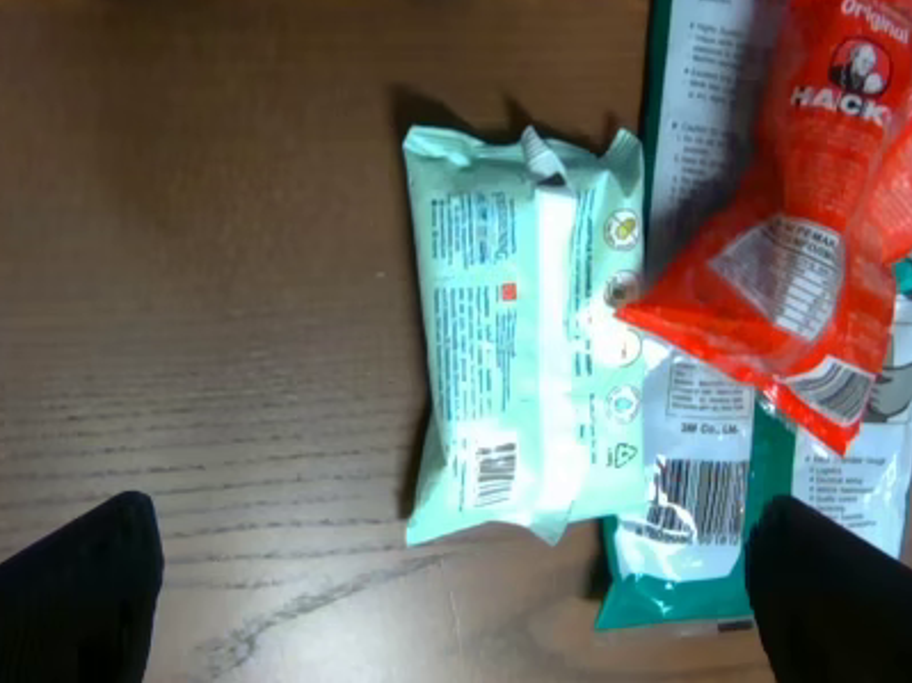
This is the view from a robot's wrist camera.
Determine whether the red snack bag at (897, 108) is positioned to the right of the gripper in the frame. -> yes
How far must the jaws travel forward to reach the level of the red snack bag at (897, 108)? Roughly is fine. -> The red snack bag at (897, 108) is 14cm ahead.
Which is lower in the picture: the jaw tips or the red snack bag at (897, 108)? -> In the picture, the jaw tips appear lower than the red snack bag at (897, 108).
